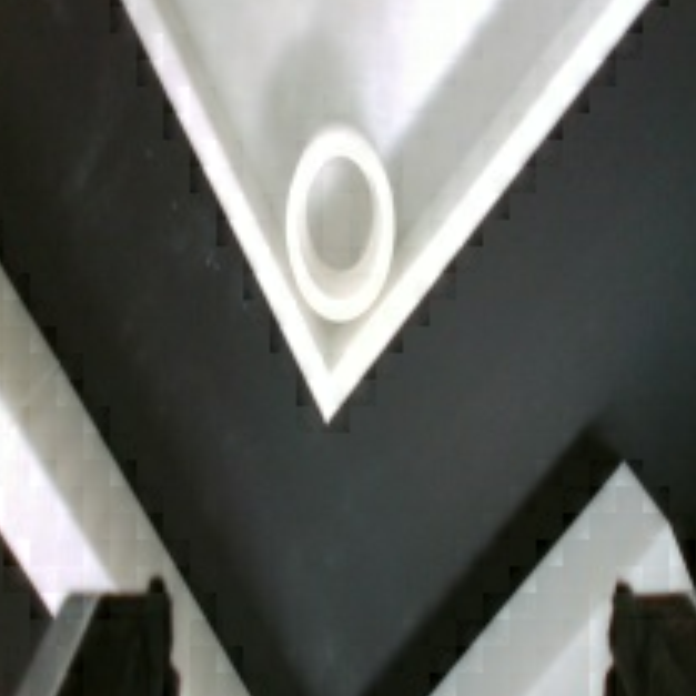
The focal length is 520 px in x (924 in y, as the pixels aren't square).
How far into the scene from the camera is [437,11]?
0.563 feet

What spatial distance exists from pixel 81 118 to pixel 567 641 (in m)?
0.191

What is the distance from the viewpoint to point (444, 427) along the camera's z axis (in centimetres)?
19.8

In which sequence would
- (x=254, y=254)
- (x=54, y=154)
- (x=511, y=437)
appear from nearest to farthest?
(x=254, y=254) < (x=54, y=154) < (x=511, y=437)

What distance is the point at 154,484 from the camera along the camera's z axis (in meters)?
0.197

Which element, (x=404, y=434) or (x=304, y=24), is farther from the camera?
(x=404, y=434)

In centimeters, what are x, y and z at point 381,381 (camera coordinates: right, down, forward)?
(1.2, 0.7, 19.4)

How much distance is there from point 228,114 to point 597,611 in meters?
0.155

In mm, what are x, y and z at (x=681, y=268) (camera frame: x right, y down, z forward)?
(122, -16, 191)

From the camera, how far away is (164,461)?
0.196 metres

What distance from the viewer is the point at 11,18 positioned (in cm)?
17.0

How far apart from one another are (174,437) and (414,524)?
0.092 meters

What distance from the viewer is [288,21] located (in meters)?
0.170

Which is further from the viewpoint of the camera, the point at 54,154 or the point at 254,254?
the point at 54,154

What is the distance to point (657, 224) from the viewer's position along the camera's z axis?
7.41 inches

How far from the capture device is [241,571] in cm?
20.4

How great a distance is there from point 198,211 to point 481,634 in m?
0.139
